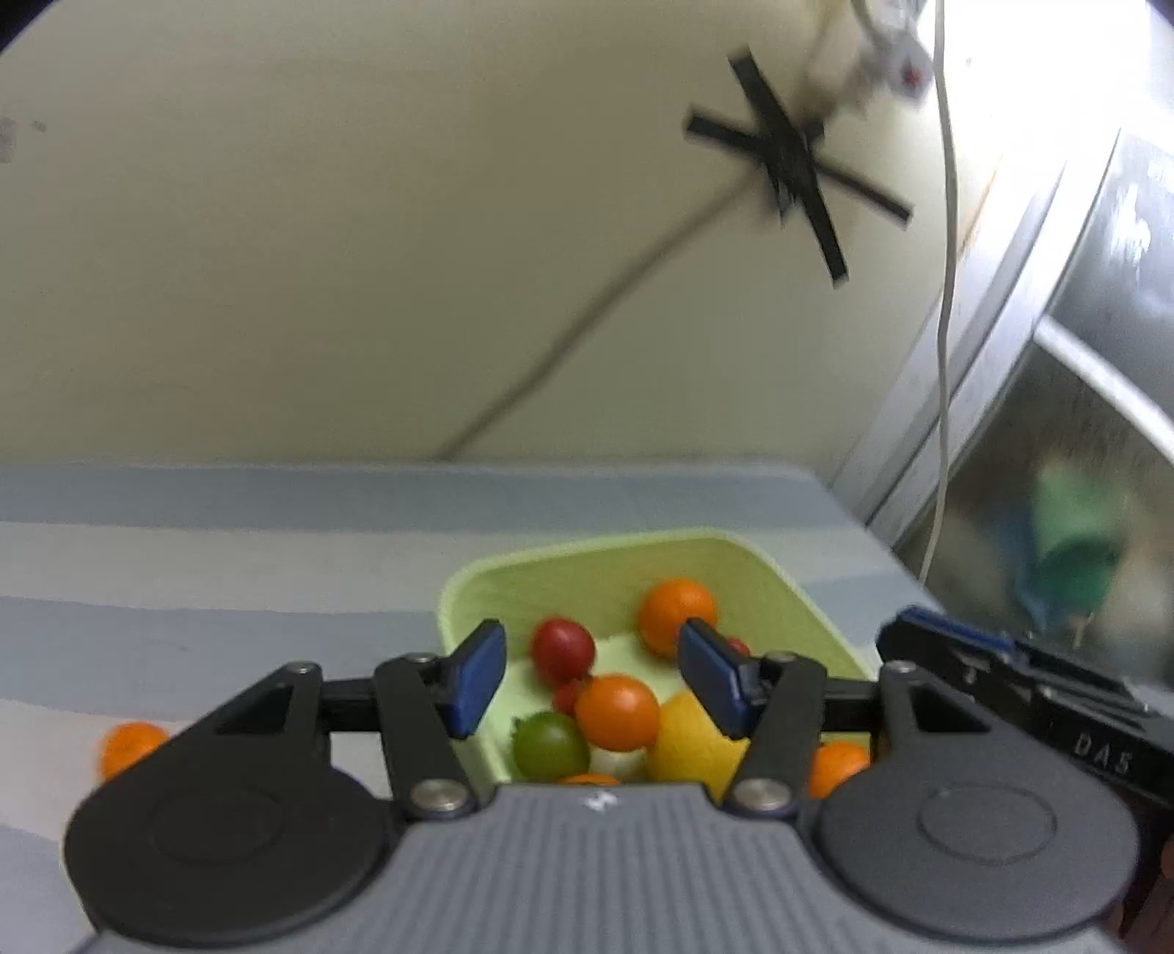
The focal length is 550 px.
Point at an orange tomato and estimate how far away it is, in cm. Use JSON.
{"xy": [674, 601], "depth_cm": 25.2}
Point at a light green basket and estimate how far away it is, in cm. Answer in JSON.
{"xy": [596, 584], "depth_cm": 25.2}
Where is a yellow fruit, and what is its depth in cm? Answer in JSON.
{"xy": [690, 750], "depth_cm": 17.5}
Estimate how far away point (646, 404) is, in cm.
40.3
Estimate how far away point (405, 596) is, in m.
0.256
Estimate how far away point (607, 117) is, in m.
0.250
